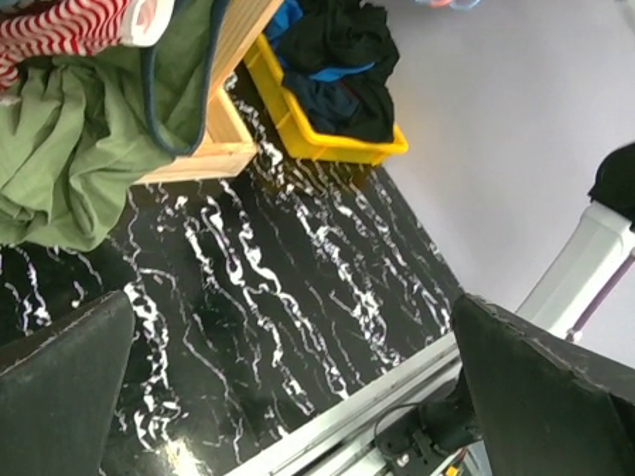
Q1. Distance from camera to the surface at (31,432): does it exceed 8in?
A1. No.

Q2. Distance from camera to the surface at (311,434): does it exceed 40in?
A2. No.

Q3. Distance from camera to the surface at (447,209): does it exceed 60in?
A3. No.

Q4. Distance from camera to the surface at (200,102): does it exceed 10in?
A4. Yes.

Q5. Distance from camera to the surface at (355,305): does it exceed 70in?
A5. No.

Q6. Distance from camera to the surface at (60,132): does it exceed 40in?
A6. No.

